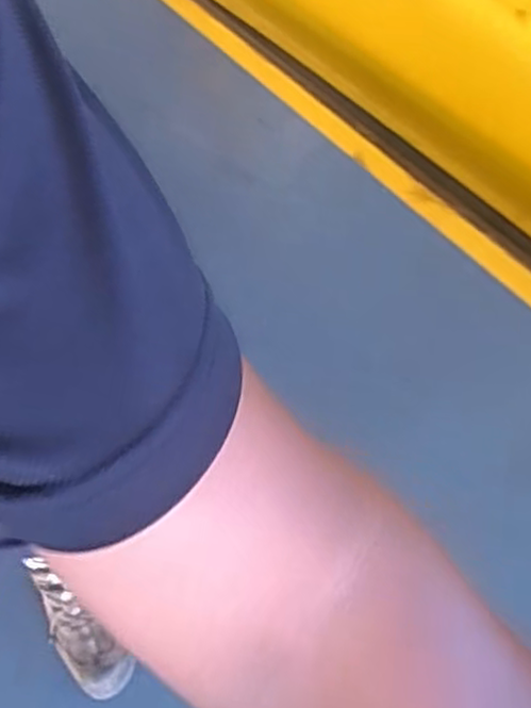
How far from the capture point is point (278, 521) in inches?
8.22

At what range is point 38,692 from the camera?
1.207 meters

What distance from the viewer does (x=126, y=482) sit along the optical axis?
18.7cm

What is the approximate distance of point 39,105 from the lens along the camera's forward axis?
0.571ft

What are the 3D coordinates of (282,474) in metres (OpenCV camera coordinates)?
(0.005, 0.031, 0.215)

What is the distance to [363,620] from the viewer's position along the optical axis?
21.2 cm

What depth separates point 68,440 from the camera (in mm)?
183

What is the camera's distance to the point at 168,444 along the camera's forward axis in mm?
188

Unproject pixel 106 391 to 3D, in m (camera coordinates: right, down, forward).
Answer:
(-0.038, 0.008, 0.183)

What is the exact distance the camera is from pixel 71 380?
18.0cm

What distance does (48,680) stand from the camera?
1.211 m
